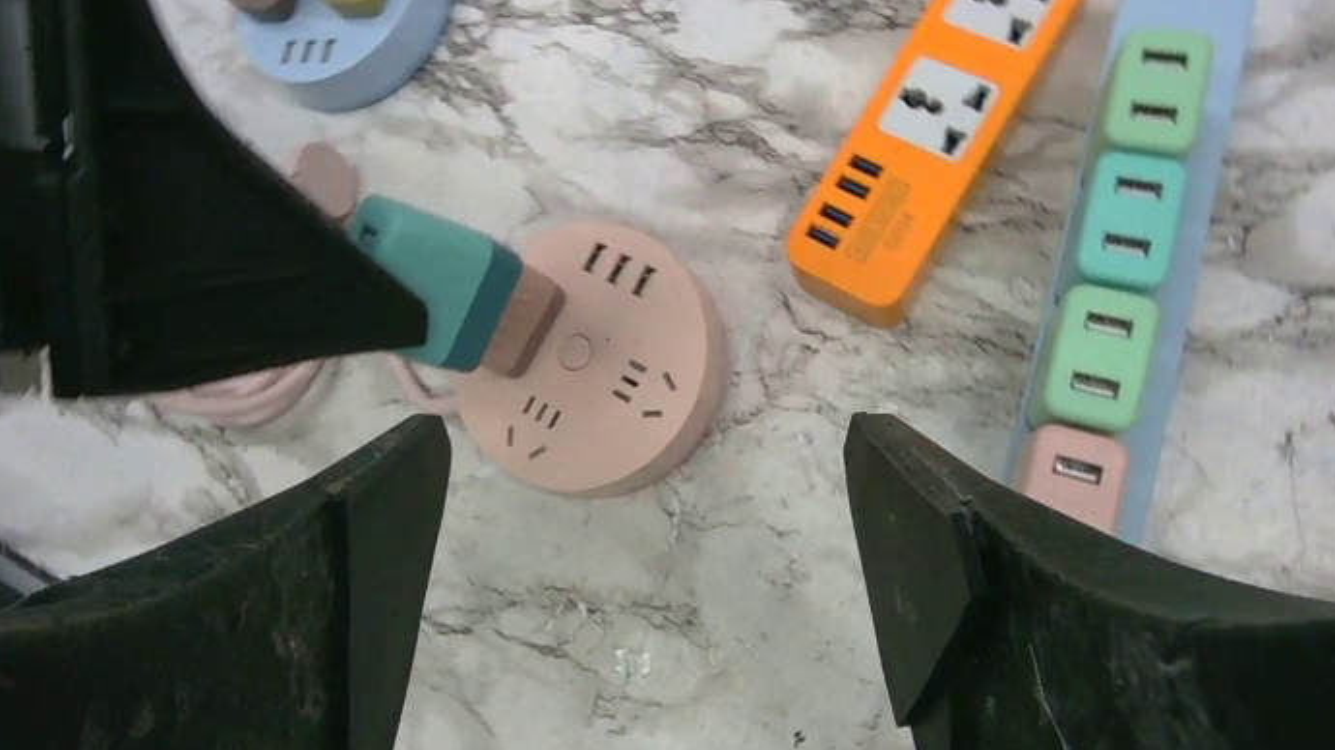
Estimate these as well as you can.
**Turning the camera which way, left or right, would fail to move the orange power strip toward the centre of the frame?**
left

**Sorting the orange power strip and the teal cube-shaped plug adapter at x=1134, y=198 by pixel x in ascending order, which comes first, the teal cube-shaped plug adapter or the orange power strip?**
the orange power strip

**Is the arm more likely to bump nearby things while moving the orange power strip than while moving the teal cube-shaped plug adapter?**
yes

